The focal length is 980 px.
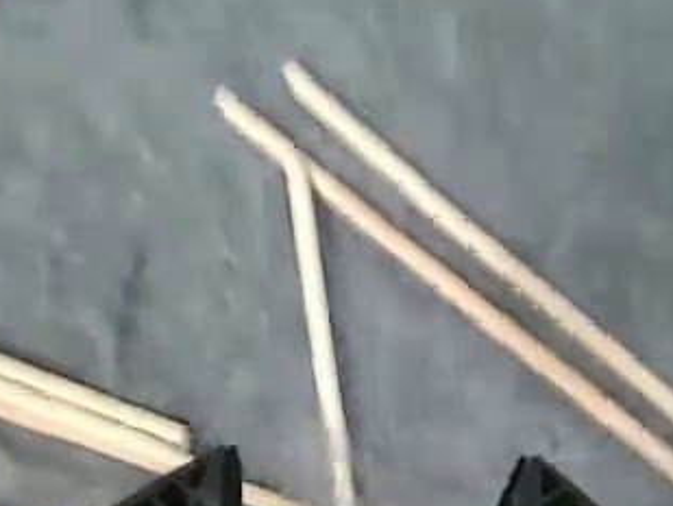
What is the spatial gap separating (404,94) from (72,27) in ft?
0.33

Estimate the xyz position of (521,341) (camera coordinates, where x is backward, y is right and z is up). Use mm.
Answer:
(-273, 52, -25)

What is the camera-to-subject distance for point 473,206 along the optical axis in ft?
0.92

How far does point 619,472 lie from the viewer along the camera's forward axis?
272mm

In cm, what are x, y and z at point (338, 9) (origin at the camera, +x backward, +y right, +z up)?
(-29.0, 0.1, 7.0)

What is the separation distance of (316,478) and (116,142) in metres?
0.11

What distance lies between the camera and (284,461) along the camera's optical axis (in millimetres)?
272

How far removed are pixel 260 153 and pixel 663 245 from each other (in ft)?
0.38

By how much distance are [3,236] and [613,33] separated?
184mm

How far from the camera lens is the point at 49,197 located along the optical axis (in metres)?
0.28

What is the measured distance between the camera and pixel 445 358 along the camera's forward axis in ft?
0.90

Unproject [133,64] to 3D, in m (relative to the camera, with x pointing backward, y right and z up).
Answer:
(-0.291, -0.059, 0.055)

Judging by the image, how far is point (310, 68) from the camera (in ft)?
0.94

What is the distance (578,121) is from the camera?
0.28 meters

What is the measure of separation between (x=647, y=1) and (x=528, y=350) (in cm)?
10.5

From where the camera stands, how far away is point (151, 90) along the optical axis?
0.29 m

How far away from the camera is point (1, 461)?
0.28 meters

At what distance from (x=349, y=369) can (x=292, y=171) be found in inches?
2.31
